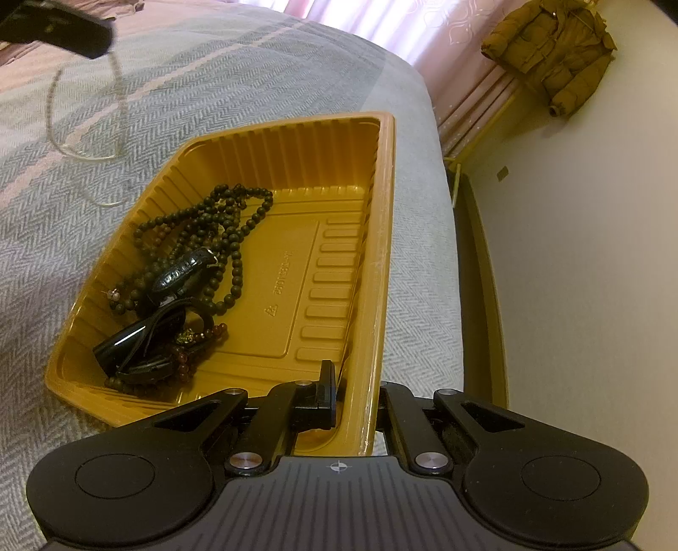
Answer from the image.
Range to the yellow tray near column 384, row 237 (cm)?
about 15.2 cm
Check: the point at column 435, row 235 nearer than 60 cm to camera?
yep
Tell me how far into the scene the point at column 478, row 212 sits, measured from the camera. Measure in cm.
about 177.2 cm
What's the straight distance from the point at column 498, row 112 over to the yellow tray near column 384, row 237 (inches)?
about 75.3 in
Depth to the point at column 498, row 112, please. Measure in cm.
about 142.7 cm
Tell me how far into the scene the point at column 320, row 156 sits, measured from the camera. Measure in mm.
about 263 mm
